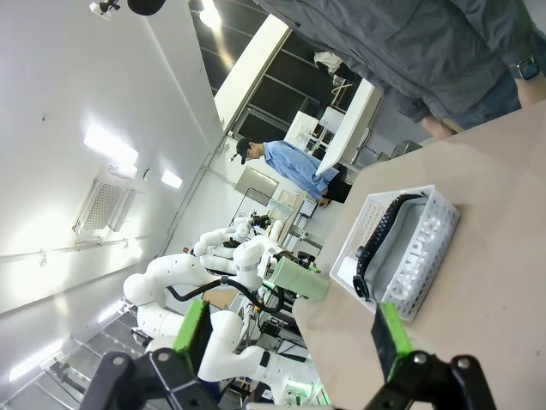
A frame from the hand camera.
Euclidean distance the spot at x=9, y=162 to the spot at x=356, y=46 (centimeters) ... 191.3
the basket at x=432, y=200 camera distance (centimeters) ... 42.1
lens-to-spot at x=365, y=218 distance (centimeters) ... 69.7
camera depth of the spot at x=503, y=321 (centimeters) ... 25.7
the spot at x=356, y=46 range from camera (centimeters) ... 53.7
